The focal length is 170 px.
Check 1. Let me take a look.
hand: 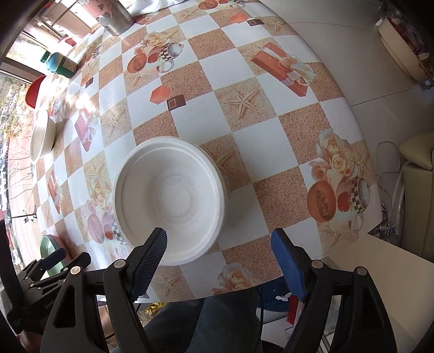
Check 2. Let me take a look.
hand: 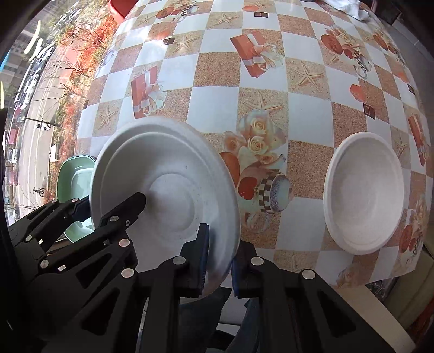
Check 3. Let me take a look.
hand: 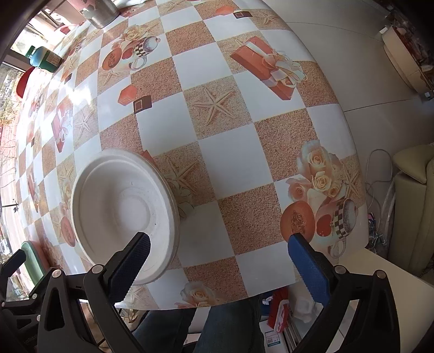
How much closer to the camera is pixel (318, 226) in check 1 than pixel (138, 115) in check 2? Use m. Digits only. 0.032
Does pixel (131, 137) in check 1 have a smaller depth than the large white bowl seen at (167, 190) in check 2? No
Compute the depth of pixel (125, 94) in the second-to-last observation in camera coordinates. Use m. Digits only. 0.211
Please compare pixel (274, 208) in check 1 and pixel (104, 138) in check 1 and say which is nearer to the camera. pixel (274, 208) in check 1
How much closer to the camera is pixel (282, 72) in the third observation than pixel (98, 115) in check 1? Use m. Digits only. 0.066
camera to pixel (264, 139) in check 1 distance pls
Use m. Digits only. 0.184
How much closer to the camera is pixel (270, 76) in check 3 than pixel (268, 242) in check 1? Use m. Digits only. 0.032
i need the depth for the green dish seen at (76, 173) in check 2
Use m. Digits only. 0.211
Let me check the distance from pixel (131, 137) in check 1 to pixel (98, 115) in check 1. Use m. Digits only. 0.101
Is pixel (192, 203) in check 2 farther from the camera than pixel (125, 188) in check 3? No
